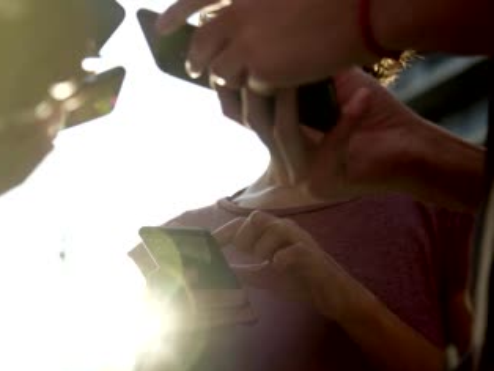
Check the length of the smartphone near (176, 57).
Options: 13.5 centimeters | 3.7 centimeters | 2.0 centimeters | 7.1 centimeters
Answer:
13.5 centimeters
